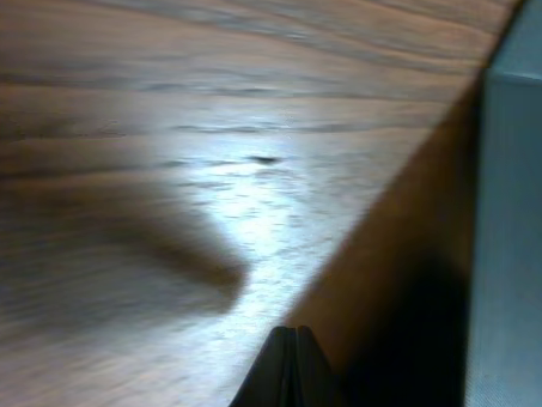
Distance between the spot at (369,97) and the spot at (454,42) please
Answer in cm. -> 2.8cm
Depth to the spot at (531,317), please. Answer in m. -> 0.151m
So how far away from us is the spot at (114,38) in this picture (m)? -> 0.049m
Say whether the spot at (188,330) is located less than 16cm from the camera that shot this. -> yes
